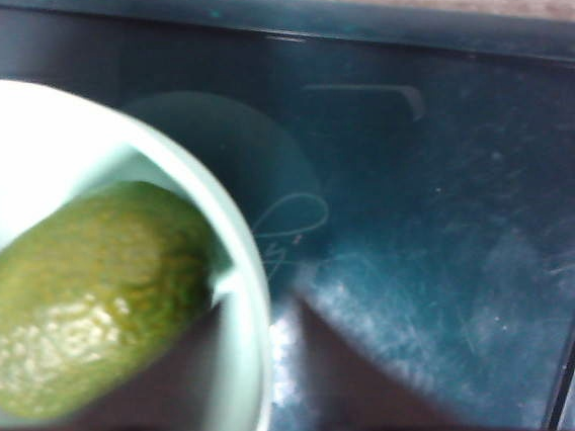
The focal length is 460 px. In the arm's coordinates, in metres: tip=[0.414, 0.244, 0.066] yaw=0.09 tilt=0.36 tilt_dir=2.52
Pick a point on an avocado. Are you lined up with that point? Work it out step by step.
Avocado: at (89, 296)
Where the gripper would land: (262, 303)
Gap right in the image ≈ -0.027 m
Gap up in the image ≈ 0.011 m
Image right, in the arm's axes = (cos(yaw), sin(yaw)) = (cos(0.09), sin(0.09)) = (0.996, 0.090)
Image up, in the arm's axes = (-sin(yaw), cos(yaw)) = (-0.090, 0.996)
Move = gap right × image right + gap up × image up = -0.027 × (0.996, 0.090) + 0.011 × (-0.090, 0.996) = (-0.028, 0.009) m
Goal = tip + move = (0.414, 0.244) + (-0.028, 0.009) = (0.386, 0.253) m
Distance to move = √((-0.028)² + 0.009²) = 0.029 m
Lined up (within 0.02 m)? 0.029 ≥ 0.02, so no
